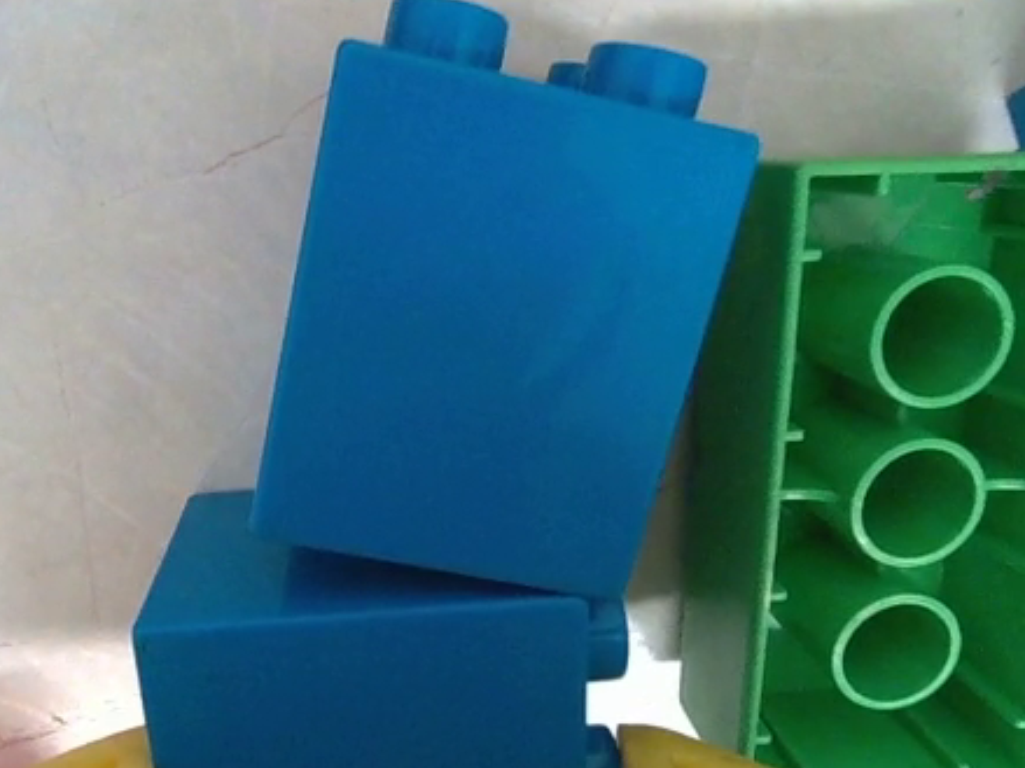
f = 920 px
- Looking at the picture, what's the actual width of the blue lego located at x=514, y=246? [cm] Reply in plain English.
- From the image, the width of the blue lego located at x=514, y=246 is estimated at 3.1 cm.
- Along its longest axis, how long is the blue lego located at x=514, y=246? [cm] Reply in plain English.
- Along its longest axis, the blue lego located at x=514, y=246 measures 4.6 cm.
